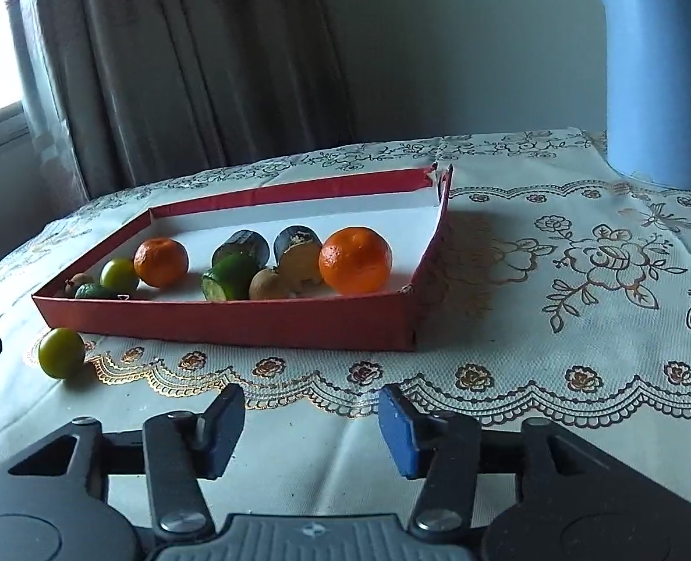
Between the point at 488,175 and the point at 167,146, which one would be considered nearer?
the point at 488,175

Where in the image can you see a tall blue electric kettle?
(672,77)

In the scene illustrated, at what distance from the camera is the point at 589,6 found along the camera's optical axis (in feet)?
2.47

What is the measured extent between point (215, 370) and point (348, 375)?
7.7cm

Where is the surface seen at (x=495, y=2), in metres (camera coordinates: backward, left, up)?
(-0.892, -0.391, 0.702)

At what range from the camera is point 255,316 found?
0.739 feet

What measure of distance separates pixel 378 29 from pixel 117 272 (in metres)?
1.13

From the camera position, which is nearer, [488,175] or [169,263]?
[169,263]

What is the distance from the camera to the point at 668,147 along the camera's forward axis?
12.65 inches

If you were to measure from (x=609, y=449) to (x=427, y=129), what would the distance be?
1198mm

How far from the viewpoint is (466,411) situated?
0.575 feet

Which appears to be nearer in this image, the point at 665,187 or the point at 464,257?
the point at 464,257

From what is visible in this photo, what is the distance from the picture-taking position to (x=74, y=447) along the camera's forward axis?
0.07 meters

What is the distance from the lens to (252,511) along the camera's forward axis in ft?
0.48

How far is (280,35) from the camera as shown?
1.13 metres

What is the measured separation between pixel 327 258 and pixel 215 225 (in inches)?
8.55

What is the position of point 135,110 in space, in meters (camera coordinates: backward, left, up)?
(-0.826, 0.453, 0.380)

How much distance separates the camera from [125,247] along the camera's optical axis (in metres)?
0.41
